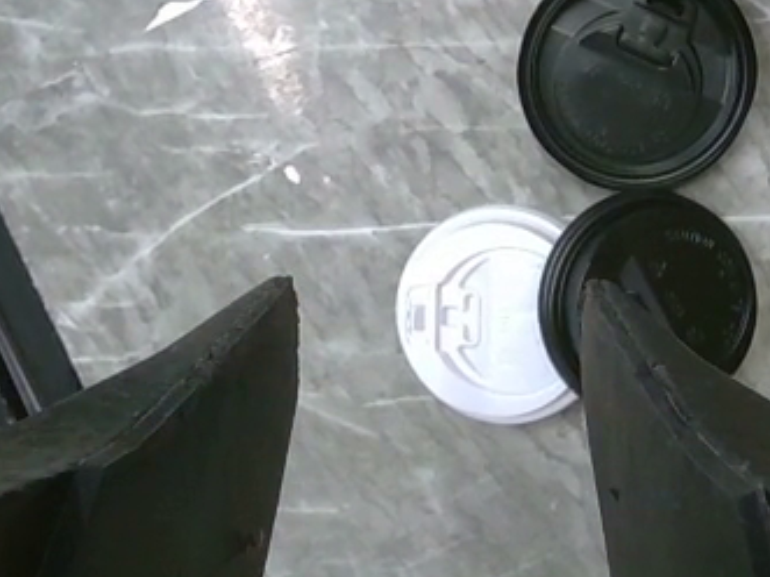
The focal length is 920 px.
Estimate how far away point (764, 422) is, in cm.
8.8
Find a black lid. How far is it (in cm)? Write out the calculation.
Pixel: (636, 75)
Edge pixels: (534, 21), (740, 124)
Span in pixels = sqrt((740 - 534)^2 + (124 - 21)^2) = 230 px
Physical span ≈ 9.0 cm
Depth = focal length * physical span / span in pixels = 920 * 9.0 / 230 = 36.0 cm
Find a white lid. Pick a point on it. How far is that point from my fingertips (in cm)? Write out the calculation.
Where the fingertips would meet: pixel (437, 301), depth ≈ 14.9 cm
White lid: pixel (471, 280), depth ≈ 36.8 cm
Ahead = object depth - fingertip depth = 36.8 - 14.9 = 21.9 cm
Right of the fingertips ≈ 0.5 cm
Down from the fingertips ≈ 1.9 cm
Straight-line distance = sqrt(ahead^2 + right^2 + down^2) = sqrt(21.9^2 + 0.5^2 + 1.9^2) = 22.0 cm
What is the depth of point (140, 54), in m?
0.40
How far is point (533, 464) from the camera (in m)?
0.40
